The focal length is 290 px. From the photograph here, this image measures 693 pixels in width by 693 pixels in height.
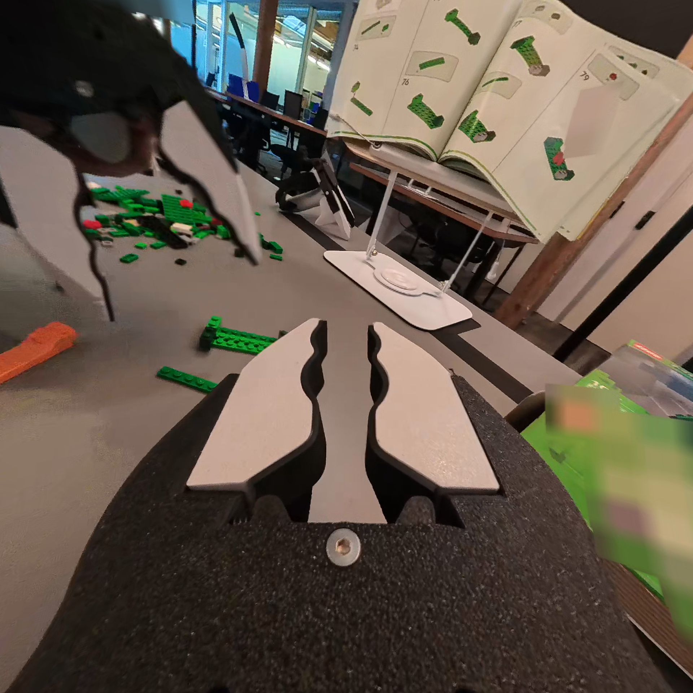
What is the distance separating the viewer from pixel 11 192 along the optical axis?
0.129 m

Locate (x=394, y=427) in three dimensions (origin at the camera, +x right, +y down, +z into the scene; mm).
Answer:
(12, 21, 76)

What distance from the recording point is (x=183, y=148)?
0.522 ft

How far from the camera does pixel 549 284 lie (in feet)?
6.815

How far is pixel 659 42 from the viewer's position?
0.289 metres

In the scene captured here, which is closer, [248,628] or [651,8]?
[248,628]

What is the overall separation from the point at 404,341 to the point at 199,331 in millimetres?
195

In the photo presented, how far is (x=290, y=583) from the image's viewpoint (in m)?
0.045

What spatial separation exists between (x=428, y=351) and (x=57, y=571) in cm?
31.7

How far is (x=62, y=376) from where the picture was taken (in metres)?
0.174

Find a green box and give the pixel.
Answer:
[637,431]

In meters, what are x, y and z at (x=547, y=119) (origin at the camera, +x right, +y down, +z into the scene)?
(0.212, -0.239, 0.306)

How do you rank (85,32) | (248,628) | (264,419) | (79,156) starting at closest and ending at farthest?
1. (248,628)
2. (264,419)
3. (85,32)
4. (79,156)

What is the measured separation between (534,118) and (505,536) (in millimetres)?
407

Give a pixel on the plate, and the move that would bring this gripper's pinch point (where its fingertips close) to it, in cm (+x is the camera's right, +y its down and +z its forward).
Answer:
[185, 378], offset (-10.8, 3.1, 5.1)

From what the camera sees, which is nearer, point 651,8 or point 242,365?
point 242,365

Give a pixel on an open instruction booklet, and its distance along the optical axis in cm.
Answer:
(487, 86), 31.0 cm

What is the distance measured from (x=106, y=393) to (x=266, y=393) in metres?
0.150

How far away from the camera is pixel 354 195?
175.08 inches

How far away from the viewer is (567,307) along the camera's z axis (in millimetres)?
3119

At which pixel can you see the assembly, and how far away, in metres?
(236, 339), 0.243 metres
